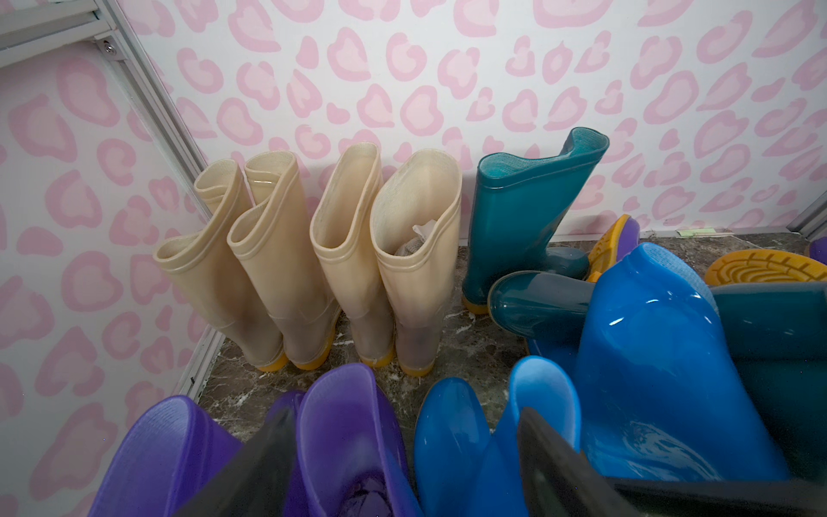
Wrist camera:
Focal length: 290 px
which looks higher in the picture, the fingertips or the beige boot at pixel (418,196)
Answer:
The beige boot at pixel (418,196)
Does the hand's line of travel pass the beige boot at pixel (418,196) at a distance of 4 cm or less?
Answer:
Yep
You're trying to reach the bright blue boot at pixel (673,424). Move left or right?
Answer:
Right
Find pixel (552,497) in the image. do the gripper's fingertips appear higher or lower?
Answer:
Higher
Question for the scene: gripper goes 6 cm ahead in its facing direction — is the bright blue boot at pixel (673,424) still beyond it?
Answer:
Yep
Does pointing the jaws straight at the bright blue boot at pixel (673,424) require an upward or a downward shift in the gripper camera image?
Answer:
Down
